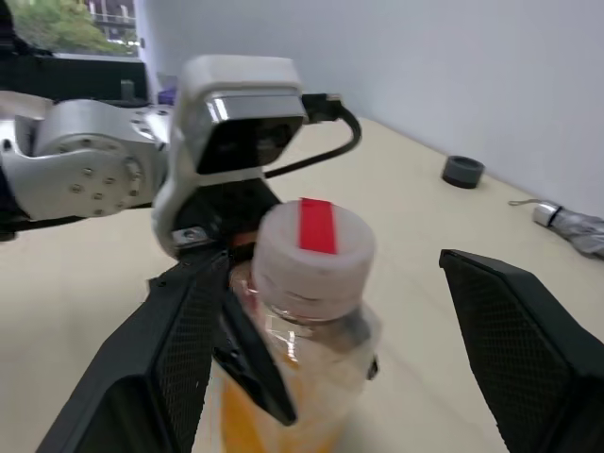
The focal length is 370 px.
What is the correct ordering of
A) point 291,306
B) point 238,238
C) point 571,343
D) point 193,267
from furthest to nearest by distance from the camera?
point 238,238
point 291,306
point 193,267
point 571,343

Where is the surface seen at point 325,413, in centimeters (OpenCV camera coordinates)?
(1.1, 7.3, 14.4)

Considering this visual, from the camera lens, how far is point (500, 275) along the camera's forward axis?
0.079 m

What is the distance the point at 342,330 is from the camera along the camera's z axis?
0.129 metres

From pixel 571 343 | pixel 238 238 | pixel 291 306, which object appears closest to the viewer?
pixel 571 343

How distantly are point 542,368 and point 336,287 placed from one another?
5.9cm

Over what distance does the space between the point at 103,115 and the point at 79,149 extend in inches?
1.16

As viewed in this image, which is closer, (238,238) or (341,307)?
(341,307)

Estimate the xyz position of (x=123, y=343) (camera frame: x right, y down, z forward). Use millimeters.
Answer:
(-30, 20, 63)

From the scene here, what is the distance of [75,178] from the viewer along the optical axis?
8.21 inches

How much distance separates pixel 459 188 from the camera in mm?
639

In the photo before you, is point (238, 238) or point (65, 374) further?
point (65, 374)

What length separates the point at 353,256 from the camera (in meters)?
0.115

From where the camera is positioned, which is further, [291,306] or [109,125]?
[109,125]

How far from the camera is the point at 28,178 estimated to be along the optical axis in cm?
19.8

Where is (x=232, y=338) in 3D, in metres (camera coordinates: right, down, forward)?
(-0.024, 0.041, 0.138)

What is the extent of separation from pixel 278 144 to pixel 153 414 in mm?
128

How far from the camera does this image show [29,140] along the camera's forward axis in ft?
0.684

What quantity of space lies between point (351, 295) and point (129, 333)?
0.073 meters

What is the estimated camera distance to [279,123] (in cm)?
15.1

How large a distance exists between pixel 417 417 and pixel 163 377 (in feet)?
0.839

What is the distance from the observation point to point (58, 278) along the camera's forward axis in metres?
0.334

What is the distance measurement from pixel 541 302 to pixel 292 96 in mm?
117
